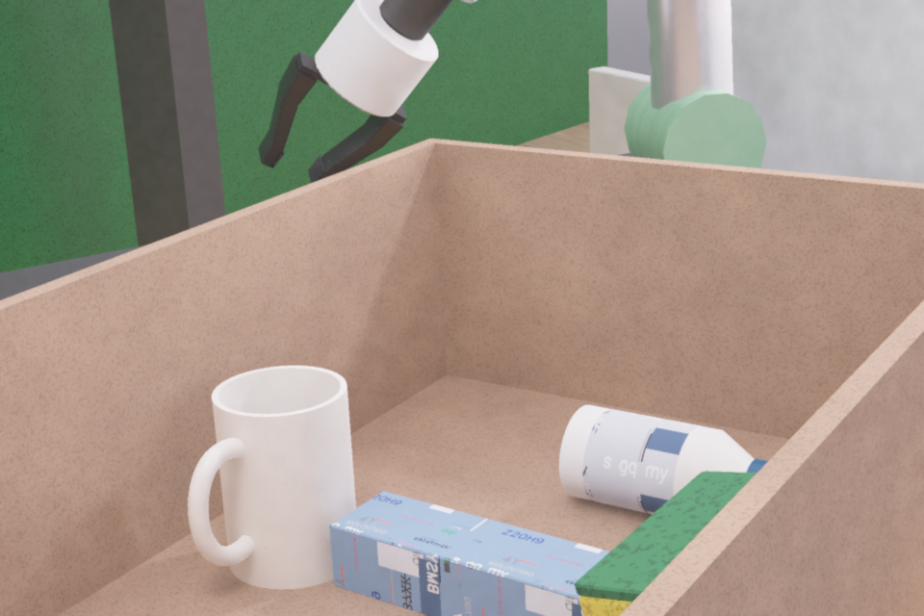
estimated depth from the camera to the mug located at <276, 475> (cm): 75.1
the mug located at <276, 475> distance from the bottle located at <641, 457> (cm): 19.9
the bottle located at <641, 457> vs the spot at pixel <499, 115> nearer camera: bottle located at <641, 457>
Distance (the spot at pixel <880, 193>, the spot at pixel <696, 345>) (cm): 15.6
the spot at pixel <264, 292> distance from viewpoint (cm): 86.3
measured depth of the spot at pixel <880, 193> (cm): 84.4
